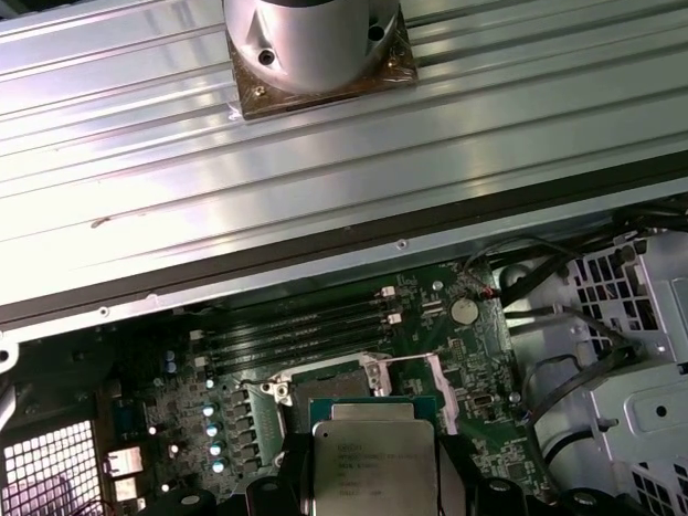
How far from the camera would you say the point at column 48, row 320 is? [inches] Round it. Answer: 8 in
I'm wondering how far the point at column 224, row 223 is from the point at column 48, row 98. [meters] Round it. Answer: 0.21 m
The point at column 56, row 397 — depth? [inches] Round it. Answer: 10 in
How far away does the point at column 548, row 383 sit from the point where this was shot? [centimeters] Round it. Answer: 34 cm
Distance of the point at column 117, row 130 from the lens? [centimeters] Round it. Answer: 39 cm
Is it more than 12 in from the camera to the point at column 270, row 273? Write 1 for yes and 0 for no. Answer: 0
